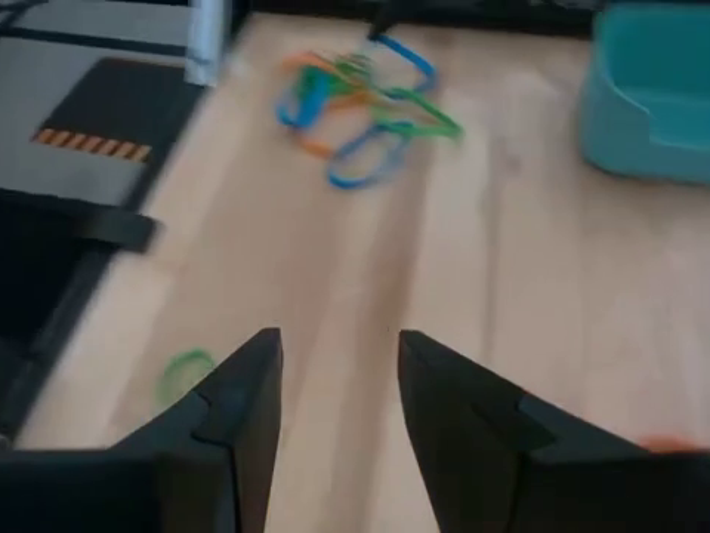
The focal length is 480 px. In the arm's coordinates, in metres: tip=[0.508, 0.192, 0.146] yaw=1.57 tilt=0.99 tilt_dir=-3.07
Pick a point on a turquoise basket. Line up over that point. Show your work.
Turquoise basket: at (673, 98)
Going straight down, the gripper lands at: (351, 487)
Error right in the picture ≈ 0.247 m
Error up in the picture ≈ 0.253 m
Picture right, in the arm's axes = (cos(yaw), sin(yaw)) = (cos(1.57), sin(1.57)) = (0.001, 1.000)
Picture up, in the arm's axes = (-sin(yaw), cos(yaw)) = (-1.000, 0.001)
Move = error right × picture right + error up × picture up = 0.247 × (0.001, 1.000) + 0.253 × (-1.000, 0.001) = (-0.253, 0.247) m
Goal = tip + move = (0.508, 0.192) + (-0.253, 0.247) = (0.255, 0.439) m
Distance to move = √((-0.253)² + 0.247²) = 0.354 m
Lined up before moving (within 0.02 m)? 0.354 ≥ 0.02, so no
